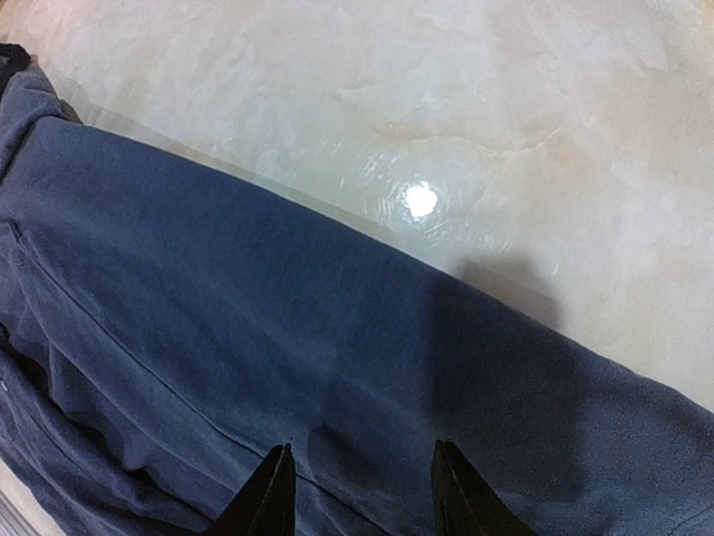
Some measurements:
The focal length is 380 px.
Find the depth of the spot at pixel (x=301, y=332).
111 millimeters
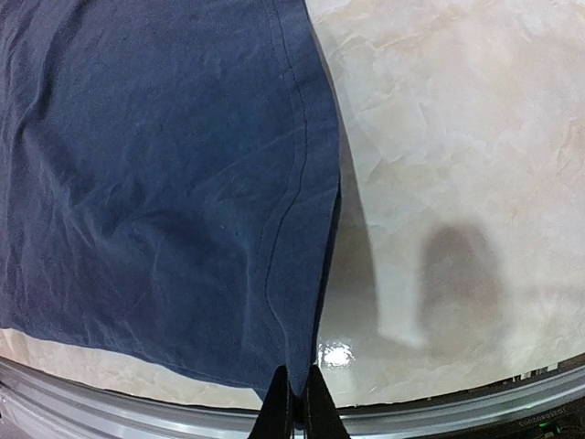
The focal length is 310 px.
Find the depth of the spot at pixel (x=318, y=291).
141 millimeters
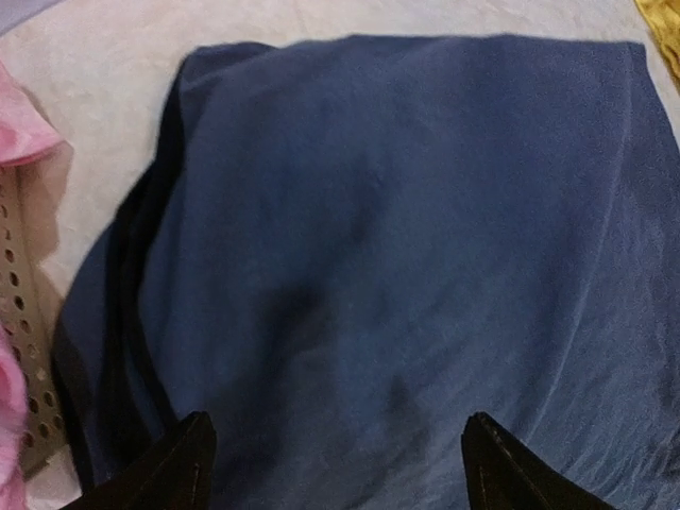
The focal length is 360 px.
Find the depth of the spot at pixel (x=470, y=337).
202 millimeters
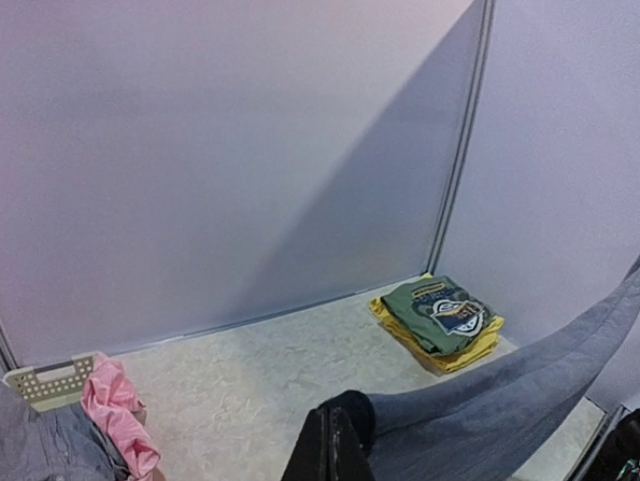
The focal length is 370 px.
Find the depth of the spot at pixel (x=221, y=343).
760 millimeters
